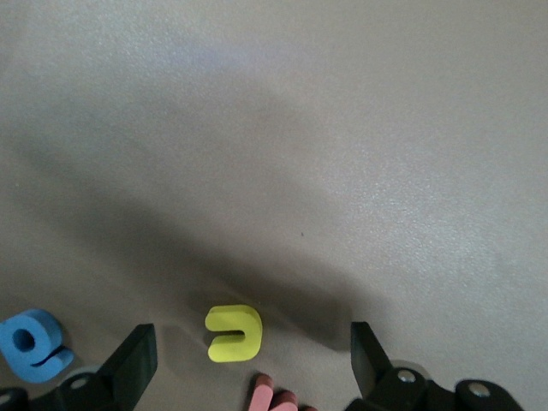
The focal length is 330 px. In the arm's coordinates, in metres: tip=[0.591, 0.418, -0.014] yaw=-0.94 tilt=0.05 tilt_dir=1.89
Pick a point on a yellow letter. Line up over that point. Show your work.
Yellow letter: pixel (251, 330)
Going straight down, the gripper lands at: (253, 327)
Error right in the image ≈ 0.001 m
Error up in the image ≈ 0.007 m
Image right, in the arm's axes = (cos(yaw), sin(yaw)) = (cos(-0.94), sin(-0.94)) = (0.590, -0.808)
Image up, in the arm's axes = (-sin(yaw), cos(yaw)) = (0.808, 0.590)
Move = error right × image right + error up × image up = 0.001 × (0.590, -0.808) + 0.007 × (0.808, 0.590) = (0.006, 0.003) m
Target = tip + move = (0.591, 0.418) + (0.006, 0.003) = (0.597, 0.421) m
Length of the move = √(0.006² + 0.003²) = 0.007 m
Already lined up (within 0.02 m)? 0.007 < 0.02, so yes
